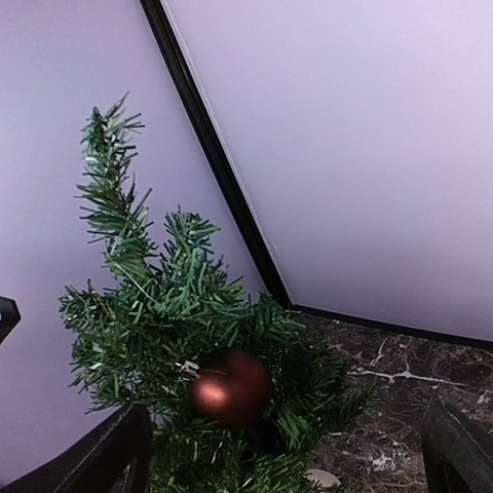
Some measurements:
1. Does the TCP fall short of the tree @ x=173, y=308 after 4 centimetres along its heading?
Yes
2. Does the TCP fall short of the brown ball @ x=229, y=387 after 10 centimetres along its heading?
No
3. What lateral correction lines the TCP up with the brown ball @ x=229, y=387 in centimeters? Round it.
Left by 3 centimetres
4. Sideways move to line up with the tree @ x=173, y=308, please. I need it in centimeters. Round it.
Left by 6 centimetres
